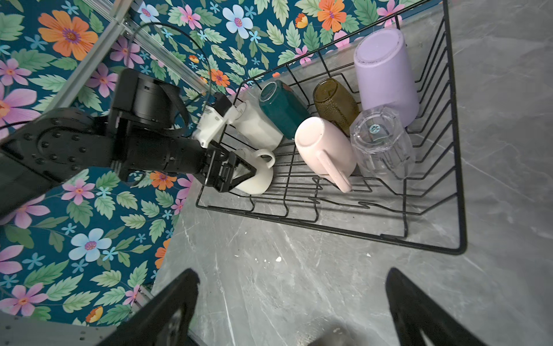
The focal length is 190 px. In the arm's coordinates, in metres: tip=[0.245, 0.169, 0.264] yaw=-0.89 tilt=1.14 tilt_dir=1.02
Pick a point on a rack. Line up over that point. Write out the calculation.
Rack: pixel (406, 215)
Spot straight below the gripper: (395, 288)
Offset right in the picture ≈ 0.041 m
Offset up in the picture ≈ 0.088 m
Picture right, in the arm's axes = (cos(yaw), sin(yaw)) = (cos(-0.89), sin(-0.89)) = (0.629, -0.777)
Picture up, in the arm's axes = (-sin(yaw), cos(yaw)) = (0.777, 0.629)
Move = offset right * picture right + offset up * picture up = 0.041 * (0.629, -0.777) + 0.088 * (0.777, 0.629) = (0.094, 0.023) m
Target = tip + move = (0.245, 0.169) + (0.094, 0.023) = (0.339, 0.192) m
Length of the move = sqrt(0.094^2 + 0.023^2) = 0.097 m
Lined up to begin with (within 0.02 m)? 0.097 >= 0.02, so no
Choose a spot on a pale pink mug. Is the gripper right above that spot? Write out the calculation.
Pale pink mug: pixel (323, 144)
Spot straight below the gripper: (395, 288)
Offset right in the picture ≈ -0.026 m
Offset up in the picture ≈ 0.166 m
Picture right, in the arm's axes = (cos(yaw), sin(yaw)) = (cos(-0.89), sin(-0.89)) = (0.629, -0.777)
Picture up, in the arm's axes = (-sin(yaw), cos(yaw)) = (0.777, 0.629)
Move = offset right * picture right + offset up * picture up = -0.026 * (0.629, -0.777) + 0.166 * (0.777, 0.629) = (0.113, 0.125) m
Target = tip + move = (0.245, 0.169) + (0.113, 0.125) = (0.358, 0.294) m
Length of the move = sqrt(0.113^2 + 0.125^2) = 0.169 m
Lined up (within 0.02 m)? 0.169 >= 0.02, so no
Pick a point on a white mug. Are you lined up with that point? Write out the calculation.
White mug: pixel (256, 185)
Spot straight below the gripper: (395, 288)
Offset right in the picture ≈ -0.218 m
Offset up in the picture ≈ 0.188 m
Picture right, in the arm's axes = (cos(yaw), sin(yaw)) = (cos(-0.89), sin(-0.89)) = (0.629, -0.777)
Picture up, in the arm's axes = (-sin(yaw), cos(yaw)) = (0.777, 0.629)
Move = offset right * picture right + offset up * picture up = -0.218 * (0.629, -0.777) + 0.188 * (0.777, 0.629) = (0.009, 0.288) m
Target = tip + move = (0.245, 0.169) + (0.009, 0.288) = (0.254, 0.457) m
Length of the move = sqrt(0.009^2 + 0.288^2) = 0.288 m
Lined up (within 0.02 m)? 0.288 >= 0.02, so no
